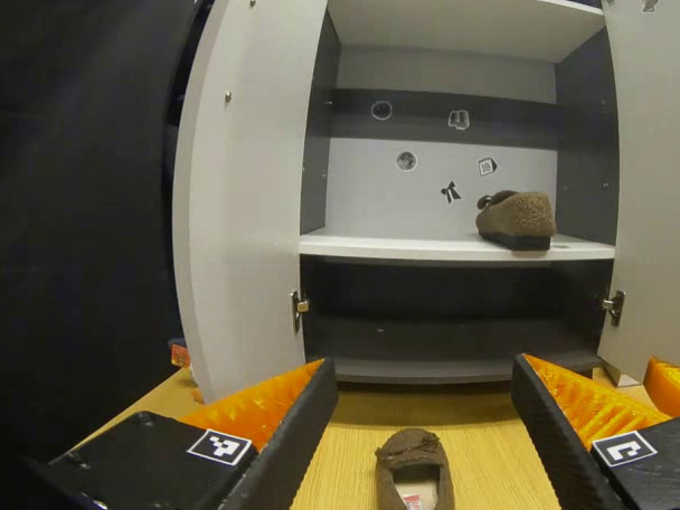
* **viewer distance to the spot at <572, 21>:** 38.6 cm
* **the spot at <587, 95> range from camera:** 47.0 cm
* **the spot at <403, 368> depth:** 42.4 cm
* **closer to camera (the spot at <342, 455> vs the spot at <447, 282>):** the spot at <342, 455>
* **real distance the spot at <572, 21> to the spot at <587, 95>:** 16.5 cm
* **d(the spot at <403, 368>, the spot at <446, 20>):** 64.0 cm
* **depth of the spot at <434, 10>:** 45.6 cm
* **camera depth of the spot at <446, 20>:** 48.3 cm
